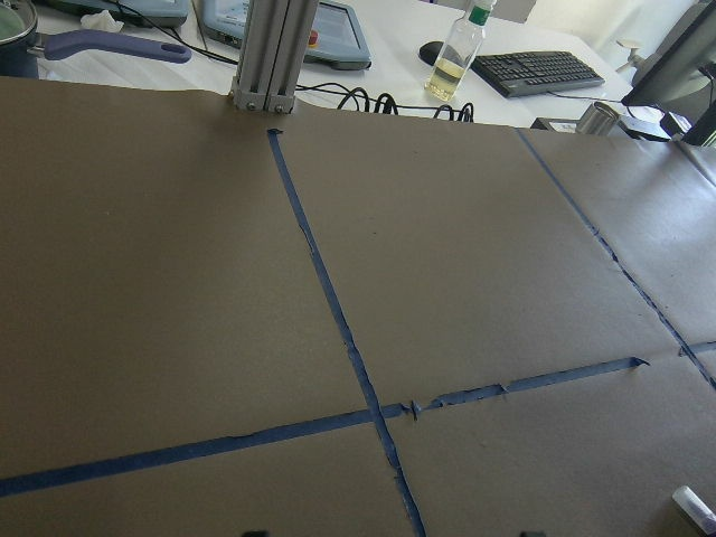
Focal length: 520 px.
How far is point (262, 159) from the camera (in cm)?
54.7
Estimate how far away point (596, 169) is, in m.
0.798
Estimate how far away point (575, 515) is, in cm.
39.3
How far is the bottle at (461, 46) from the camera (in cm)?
95.9
